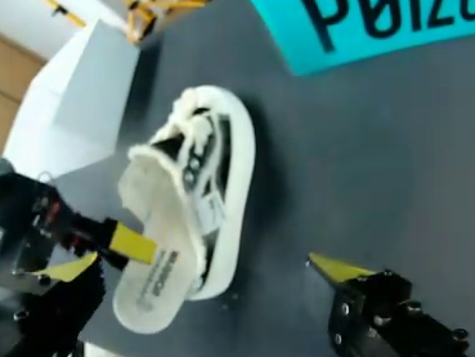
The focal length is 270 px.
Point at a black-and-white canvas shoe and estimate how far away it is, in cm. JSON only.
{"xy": [186, 181], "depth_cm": 24.6}
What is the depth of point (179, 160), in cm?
24.9
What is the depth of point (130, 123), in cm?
51.4
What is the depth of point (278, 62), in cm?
35.5
